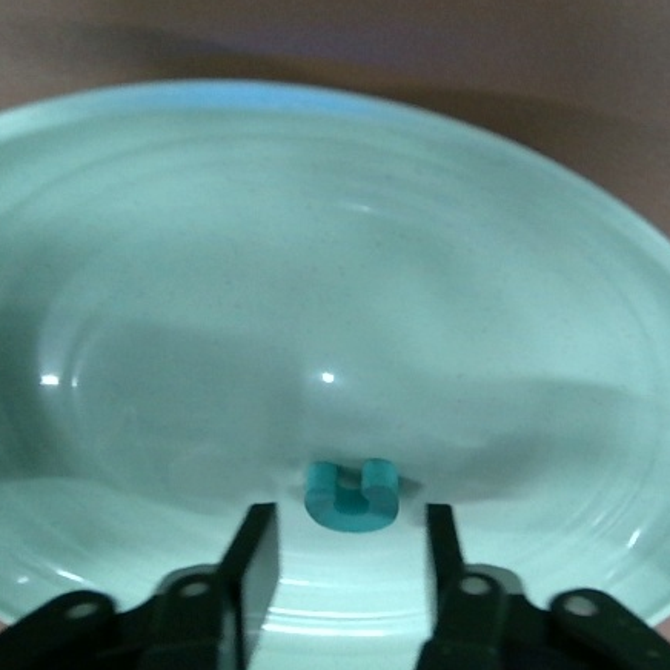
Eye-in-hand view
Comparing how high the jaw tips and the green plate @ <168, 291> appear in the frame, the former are lower.
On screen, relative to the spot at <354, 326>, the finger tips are lower.
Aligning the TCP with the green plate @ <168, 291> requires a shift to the left.
